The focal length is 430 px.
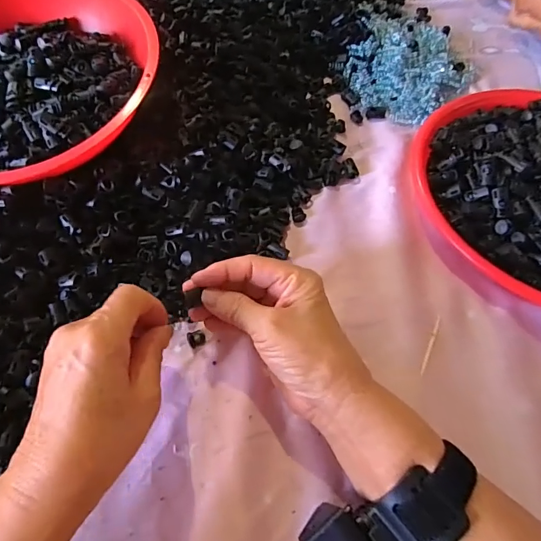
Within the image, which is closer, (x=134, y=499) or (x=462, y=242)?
(x=134, y=499)

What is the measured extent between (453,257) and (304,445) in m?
0.202

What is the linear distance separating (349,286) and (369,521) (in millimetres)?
169

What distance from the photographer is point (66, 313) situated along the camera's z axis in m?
0.325

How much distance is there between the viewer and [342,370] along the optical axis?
10.91 inches

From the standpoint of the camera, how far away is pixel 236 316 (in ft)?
0.968

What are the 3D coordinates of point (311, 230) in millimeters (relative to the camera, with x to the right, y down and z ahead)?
(36, -39, 405)

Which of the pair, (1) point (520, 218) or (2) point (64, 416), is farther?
(1) point (520, 218)

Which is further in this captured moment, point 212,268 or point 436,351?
point 436,351

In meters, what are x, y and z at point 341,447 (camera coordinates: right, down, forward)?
(0.042, 0.109, 0.292)

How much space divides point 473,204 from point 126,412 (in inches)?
13.25

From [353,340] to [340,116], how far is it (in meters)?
0.249

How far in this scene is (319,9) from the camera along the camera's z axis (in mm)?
484

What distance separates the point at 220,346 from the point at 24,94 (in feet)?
0.929

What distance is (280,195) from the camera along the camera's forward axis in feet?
1.343

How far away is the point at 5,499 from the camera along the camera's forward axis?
21.2cm

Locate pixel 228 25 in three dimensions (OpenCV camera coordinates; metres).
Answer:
(-0.045, -0.263, 0.426)

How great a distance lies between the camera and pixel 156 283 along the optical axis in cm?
35.0

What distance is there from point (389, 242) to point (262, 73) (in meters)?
0.221

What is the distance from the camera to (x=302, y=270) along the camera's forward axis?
0.307m

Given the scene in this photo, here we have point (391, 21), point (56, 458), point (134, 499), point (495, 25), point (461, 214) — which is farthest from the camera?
point (495, 25)

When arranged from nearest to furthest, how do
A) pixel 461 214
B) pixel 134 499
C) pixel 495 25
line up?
1. pixel 134 499
2. pixel 461 214
3. pixel 495 25

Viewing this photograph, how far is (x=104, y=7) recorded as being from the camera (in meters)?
0.388
